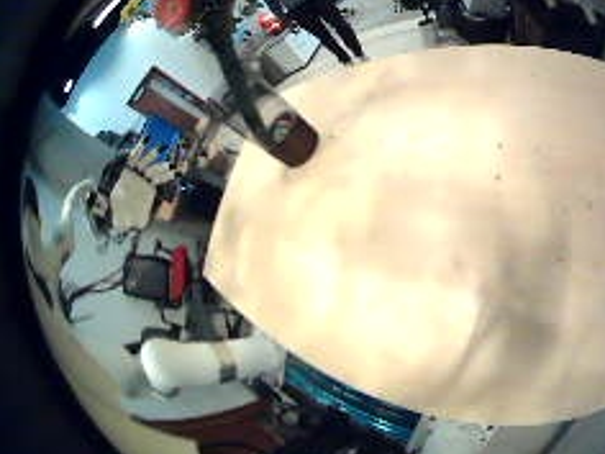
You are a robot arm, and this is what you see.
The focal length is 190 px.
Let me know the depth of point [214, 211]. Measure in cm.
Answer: About 223.7 cm.
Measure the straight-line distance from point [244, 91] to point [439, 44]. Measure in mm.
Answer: Just about 1951 mm.
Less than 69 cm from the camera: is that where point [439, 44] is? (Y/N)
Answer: N
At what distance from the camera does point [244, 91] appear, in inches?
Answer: I'd estimate 11.8 in.
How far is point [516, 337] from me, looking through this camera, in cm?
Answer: About 12.4 cm.
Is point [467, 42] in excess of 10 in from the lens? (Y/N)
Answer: Y
